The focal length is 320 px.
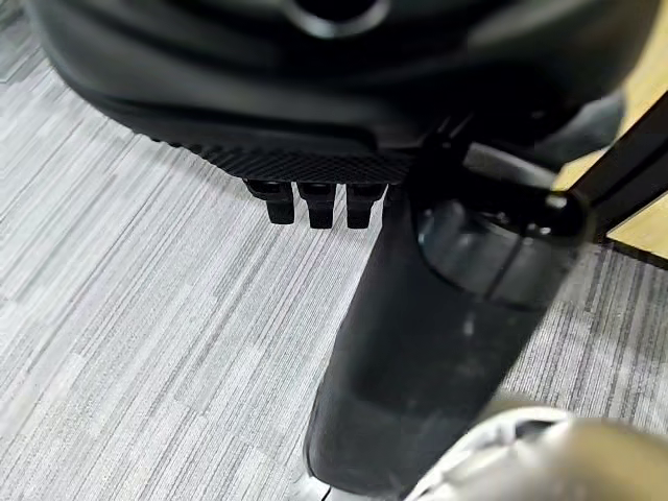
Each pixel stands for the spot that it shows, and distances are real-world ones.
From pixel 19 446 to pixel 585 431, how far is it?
3.157 ft

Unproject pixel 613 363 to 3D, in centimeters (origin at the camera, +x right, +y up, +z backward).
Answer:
(48.1, -18.5, -57.8)

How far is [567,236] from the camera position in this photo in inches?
1.78

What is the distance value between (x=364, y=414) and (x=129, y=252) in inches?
33.78

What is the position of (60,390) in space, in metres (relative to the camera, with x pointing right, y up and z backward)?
(-0.605, -0.268, -0.655)

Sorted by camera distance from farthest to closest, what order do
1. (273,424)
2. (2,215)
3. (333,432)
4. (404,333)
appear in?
(2,215), (273,424), (333,432), (404,333)

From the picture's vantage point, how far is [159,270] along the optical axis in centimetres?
73.0

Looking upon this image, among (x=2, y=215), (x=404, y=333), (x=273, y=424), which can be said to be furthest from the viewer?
(x=2, y=215)

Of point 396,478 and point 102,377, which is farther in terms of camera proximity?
point 102,377

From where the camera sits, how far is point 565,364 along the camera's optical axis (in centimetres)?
58.5

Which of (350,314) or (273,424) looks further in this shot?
(273,424)

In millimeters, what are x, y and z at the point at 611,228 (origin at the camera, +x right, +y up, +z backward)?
(475, 62, -576)

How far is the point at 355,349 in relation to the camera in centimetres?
7.6

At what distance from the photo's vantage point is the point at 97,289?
28.71 inches

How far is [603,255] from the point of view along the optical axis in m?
0.648

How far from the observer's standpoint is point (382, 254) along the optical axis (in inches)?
2.53

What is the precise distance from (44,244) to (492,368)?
107.9 cm

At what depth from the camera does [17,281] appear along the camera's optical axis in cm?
76.0

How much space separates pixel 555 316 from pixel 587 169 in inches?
10.92

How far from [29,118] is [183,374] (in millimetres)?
981

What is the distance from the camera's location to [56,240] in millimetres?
791

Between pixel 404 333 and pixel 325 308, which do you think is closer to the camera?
pixel 404 333

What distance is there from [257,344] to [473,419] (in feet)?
2.047
